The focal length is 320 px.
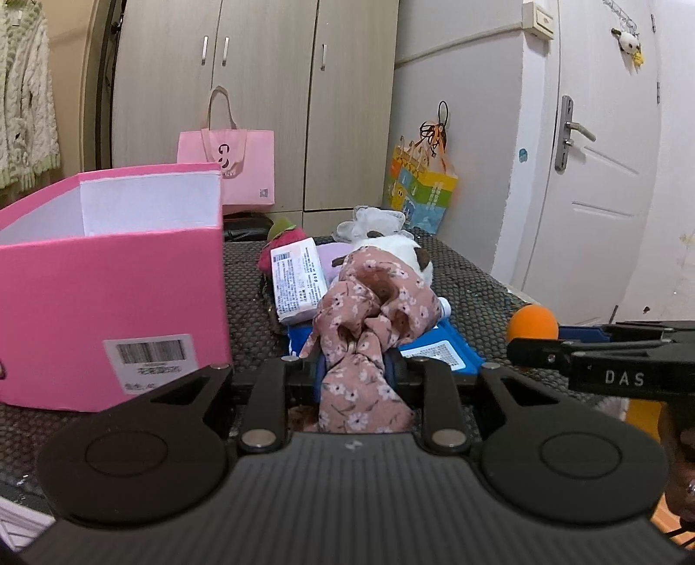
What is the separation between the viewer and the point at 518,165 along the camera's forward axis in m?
0.711

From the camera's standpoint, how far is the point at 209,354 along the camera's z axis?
0.155 meters

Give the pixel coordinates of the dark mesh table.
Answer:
[468,279]

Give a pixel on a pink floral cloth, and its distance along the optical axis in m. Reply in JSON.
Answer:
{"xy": [369, 314], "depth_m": 0.134}

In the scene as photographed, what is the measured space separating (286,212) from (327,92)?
0.475m

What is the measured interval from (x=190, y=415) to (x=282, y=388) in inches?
1.07

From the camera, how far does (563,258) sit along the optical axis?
2.912 ft

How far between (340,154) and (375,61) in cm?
41.2

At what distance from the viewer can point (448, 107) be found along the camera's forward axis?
916 mm

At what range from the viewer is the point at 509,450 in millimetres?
51

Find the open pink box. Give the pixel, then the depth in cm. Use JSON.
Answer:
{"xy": [112, 282], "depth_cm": 12.1}

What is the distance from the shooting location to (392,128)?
1260mm

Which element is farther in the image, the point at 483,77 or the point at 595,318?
the point at 595,318

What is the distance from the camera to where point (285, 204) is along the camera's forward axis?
1165mm

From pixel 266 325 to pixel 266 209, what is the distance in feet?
2.627

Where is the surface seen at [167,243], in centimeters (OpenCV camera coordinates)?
(-8.0, -1.1, 12.5)

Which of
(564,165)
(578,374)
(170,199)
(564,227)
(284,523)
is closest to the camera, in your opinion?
(284,523)

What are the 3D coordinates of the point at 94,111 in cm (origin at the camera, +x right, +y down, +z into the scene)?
(-99.3, -61.2, 84.7)

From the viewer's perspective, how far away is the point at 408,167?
971 mm

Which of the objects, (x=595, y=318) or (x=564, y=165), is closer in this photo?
(x=564, y=165)

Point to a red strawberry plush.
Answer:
(282, 242)

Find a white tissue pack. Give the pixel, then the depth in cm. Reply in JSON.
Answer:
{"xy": [297, 279], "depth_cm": 26.0}
